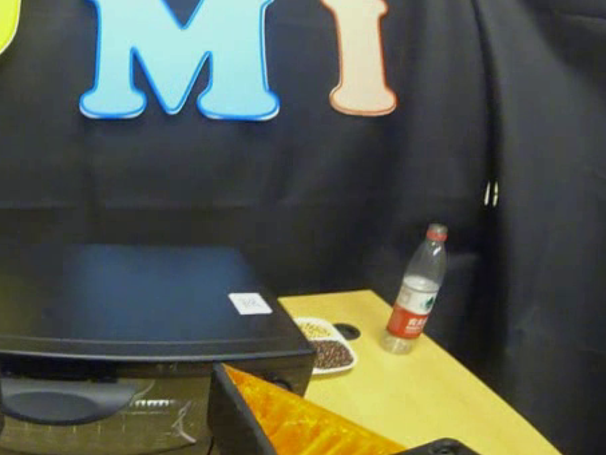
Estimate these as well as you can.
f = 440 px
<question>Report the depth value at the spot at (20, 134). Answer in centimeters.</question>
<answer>Close to 61.1 centimeters.</answer>
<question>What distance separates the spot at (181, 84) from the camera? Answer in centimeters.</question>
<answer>About 72.4 centimeters from the camera.</answer>
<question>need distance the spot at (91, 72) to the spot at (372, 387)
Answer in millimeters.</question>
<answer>Looks like 709 millimeters.</answer>
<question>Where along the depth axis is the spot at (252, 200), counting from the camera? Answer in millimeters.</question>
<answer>836 millimeters.</answer>
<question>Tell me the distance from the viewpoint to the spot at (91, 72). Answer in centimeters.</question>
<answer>Estimated at 64.6 centimeters.</answer>
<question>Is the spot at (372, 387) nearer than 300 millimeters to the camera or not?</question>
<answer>No.</answer>
